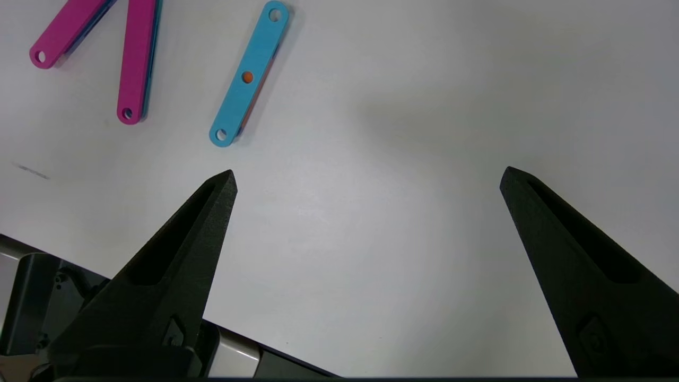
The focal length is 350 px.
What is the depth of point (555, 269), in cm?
9.3
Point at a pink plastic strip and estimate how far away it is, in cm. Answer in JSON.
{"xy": [133, 96], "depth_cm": 28.2}
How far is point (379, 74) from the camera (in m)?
0.27
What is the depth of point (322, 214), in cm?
29.5
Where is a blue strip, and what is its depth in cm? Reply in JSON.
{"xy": [265, 40], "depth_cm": 26.1}
